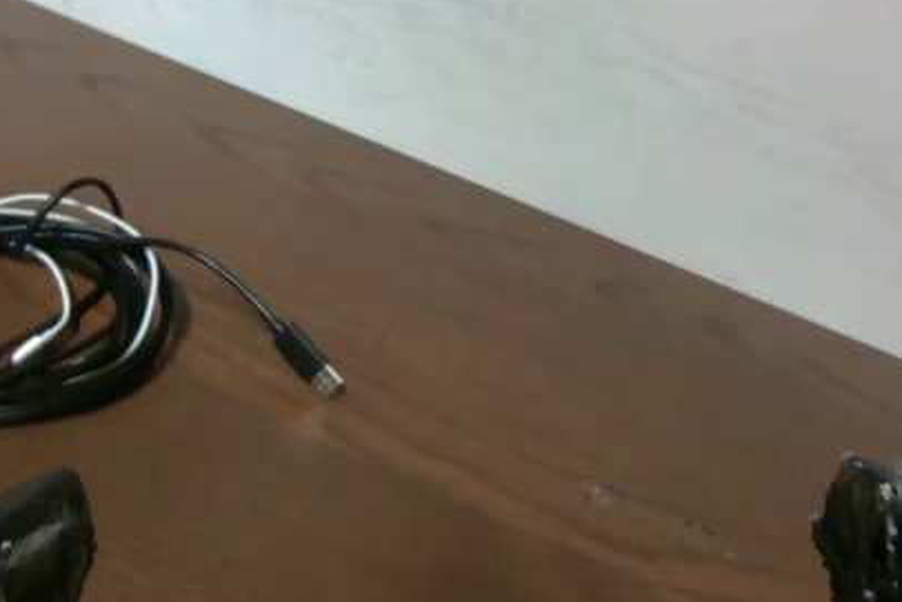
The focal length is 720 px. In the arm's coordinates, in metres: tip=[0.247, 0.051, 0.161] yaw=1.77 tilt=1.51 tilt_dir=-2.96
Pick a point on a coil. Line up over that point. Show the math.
Coil: at (147, 312)
Where the gripper would land: below the picture
Gap right in the picture ≈ -0.112 m
Gap up in the picture ≈ 0.225 m
Picture right, in the arm's axes = (cos(yaw), sin(yaw)) = (cos(1.77), sin(1.77)) = (-0.198, 0.980)
Picture up, in the arm's axes = (-sin(yaw), cos(yaw)) = (-0.980, -0.198)
Move = gap right × picture right + gap up × picture up = -0.112 × (-0.198, 0.980) + 0.225 × (-0.980, -0.198) = (-0.198, -0.154) m
Goal = tip + move = (0.247, 0.051) + (-0.198, -0.154) = (0.049, -0.103) m
Length of the move = √((-0.198)² + (-0.154)²) = 0.251 m
Lined up before moving (within 0.02 m)? 0.251 ≥ 0.02, so no
